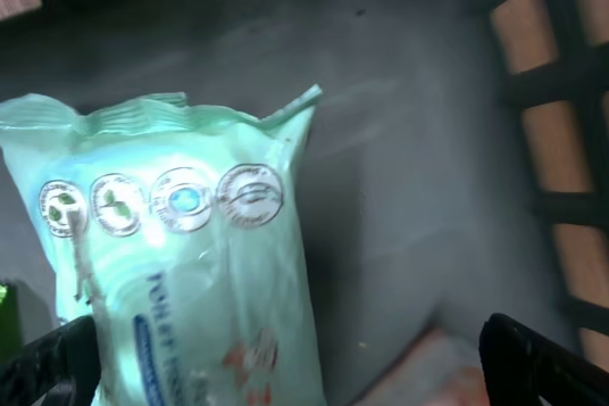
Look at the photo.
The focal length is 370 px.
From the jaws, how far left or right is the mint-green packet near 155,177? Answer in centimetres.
left by 3 cm

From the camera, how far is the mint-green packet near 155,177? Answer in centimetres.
8 cm

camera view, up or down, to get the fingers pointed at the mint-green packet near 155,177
up

